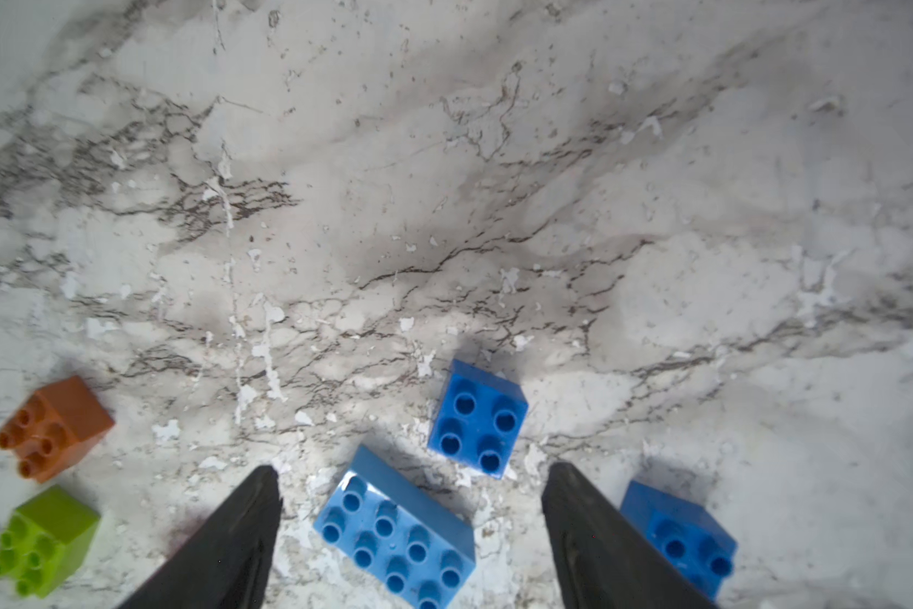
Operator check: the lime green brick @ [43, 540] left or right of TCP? left
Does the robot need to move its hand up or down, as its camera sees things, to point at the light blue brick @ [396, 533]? down
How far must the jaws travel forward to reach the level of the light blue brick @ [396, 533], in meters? 0.029 m
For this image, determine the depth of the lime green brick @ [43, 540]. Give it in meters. 0.175 m
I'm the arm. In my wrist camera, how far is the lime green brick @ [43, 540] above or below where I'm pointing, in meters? down 0.094 m
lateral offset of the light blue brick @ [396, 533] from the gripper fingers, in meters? left 0.004 m
